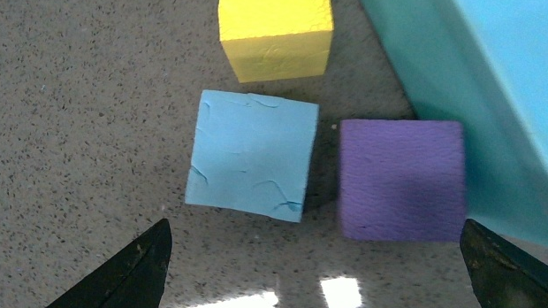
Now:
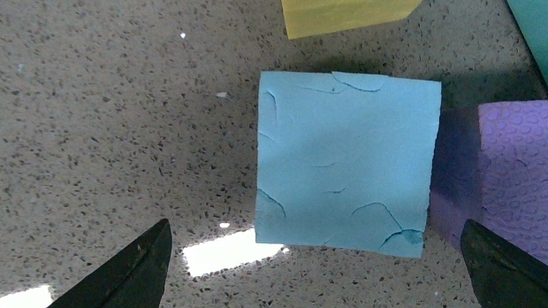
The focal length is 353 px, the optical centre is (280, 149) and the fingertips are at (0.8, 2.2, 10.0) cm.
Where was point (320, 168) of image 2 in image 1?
[234, 154]
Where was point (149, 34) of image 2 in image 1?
[141, 71]
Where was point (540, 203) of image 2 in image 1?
[380, 187]
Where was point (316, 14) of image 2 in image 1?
[252, 63]
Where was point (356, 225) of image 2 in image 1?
[255, 195]
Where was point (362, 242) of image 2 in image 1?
[258, 207]
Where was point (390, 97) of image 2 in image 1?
[284, 112]
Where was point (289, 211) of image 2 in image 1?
[210, 181]
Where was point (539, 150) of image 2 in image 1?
[380, 151]
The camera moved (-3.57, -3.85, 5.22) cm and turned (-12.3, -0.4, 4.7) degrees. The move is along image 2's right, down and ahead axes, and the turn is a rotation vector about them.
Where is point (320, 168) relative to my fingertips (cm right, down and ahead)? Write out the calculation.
In image 1: (234, 154)
Lens distortion: small
Without the rotation = (234, 154) rotated by (12.3, 0.4, -4.7) degrees = (233, 81)
Shift in x = 233 − 320 = -87 px
Pixels from centre = 233 − 280 = -47 px
Depth = (focal length × move right − pixels from centre × move ahead) ÷ shift = (353 × (-3.57) − (-47) × 5.22) ÷ (-87) = (-1260.21 − (-245.34)) ÷ (-87) = -1014.87 ÷ (-87) = 11.7 cm
Right of the camera = (x − centre x) × depth ÷ focal length = (320 − 280) × 11.7 ÷ 353 = 1.3 cm
Down from the camera = (y − centre y) × depth ÷ focal length = (168 − 149) × 11.7 ÷ 353 = 0.6 cm
From the fingertips = (right, down, depth) − fingertips = (1.3, 0.6, 11.7) − (0.8, 2.2, 10.0) = (0.5, -1.6, 1.7) cm
Would the fingertips close on that exact spot? no
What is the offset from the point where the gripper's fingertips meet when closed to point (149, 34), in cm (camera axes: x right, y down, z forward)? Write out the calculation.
In image 1: (141, 71)
Lens distortion: small
Without the rotation = (141, 71) rotated by (12.3, 0.4, -4.7) degrees = (125, 0)
Shift in y = 0 − 34 = -34 px
Pixels from centre = 0 − 149 = -149 px
Depth = (focal length × move down − pixels from centre × move ahead) ÷ shift = (353 × (-3.85) − (-149) × 5.22) ÷ (-34) = (-1359.05 − (-777.78)) ÷ (-34) = -581.27 ÷ (-34) = 17.1 cm
Right of the camera = (x − centre x) × depth ÷ focal length = (149 − 280) × 17.1 ÷ 353 = -6.3 cm
Down from the camera = (y − centre y) × depth ÷ focal length = (34 − 149) × 17.1 ÷ 353 = -5.6 cm
From the fingertips = (right, down, depth) − fingertips = (-6.3, -5.6, 17.1) − (0.8, 2.2, 10.0) = (-7.1, -7.8, 7.1) cm
Would the fingertips close on that exact spot? no
